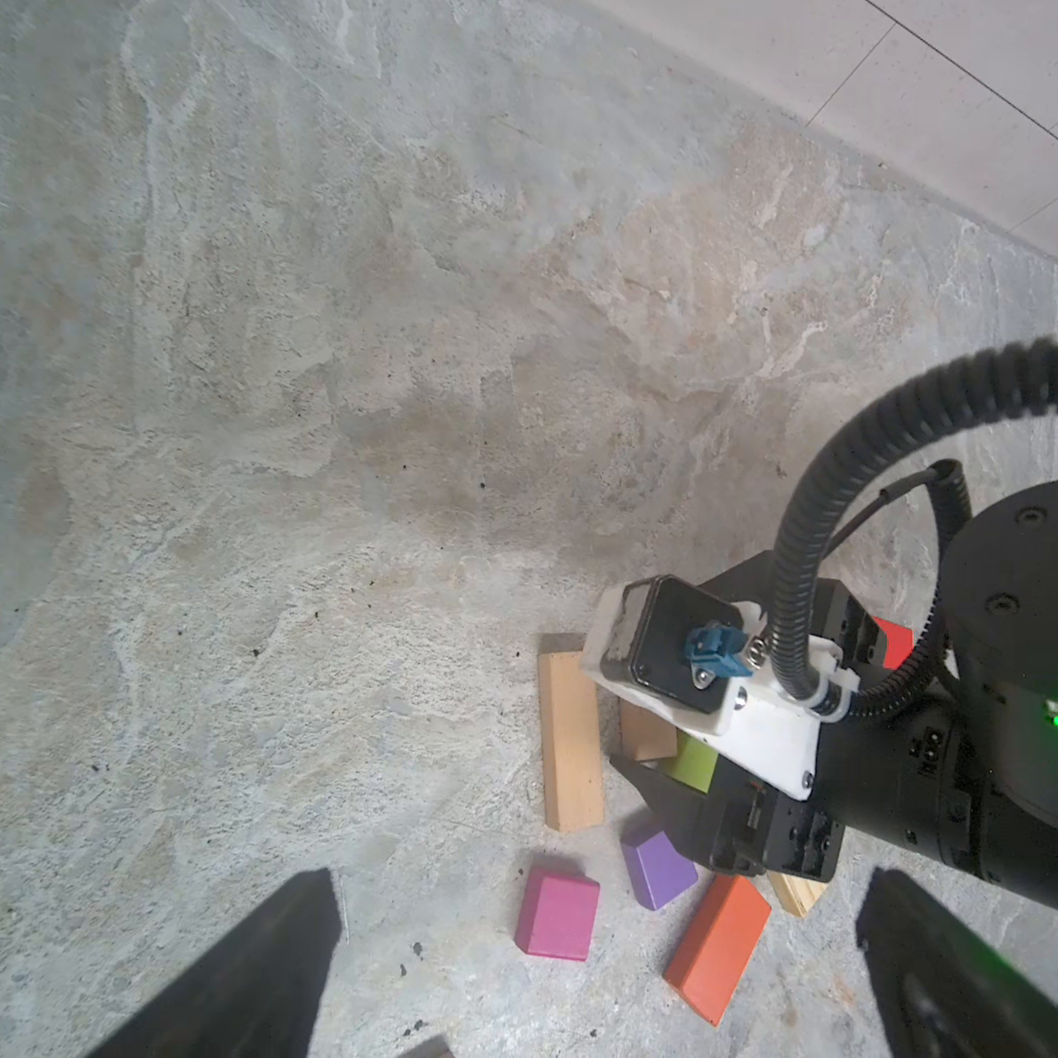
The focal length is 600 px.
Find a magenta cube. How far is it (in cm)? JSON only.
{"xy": [561, 900], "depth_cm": 26.3}
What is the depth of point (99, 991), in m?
0.20
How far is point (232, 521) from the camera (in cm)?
24.2
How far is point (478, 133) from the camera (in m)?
0.33
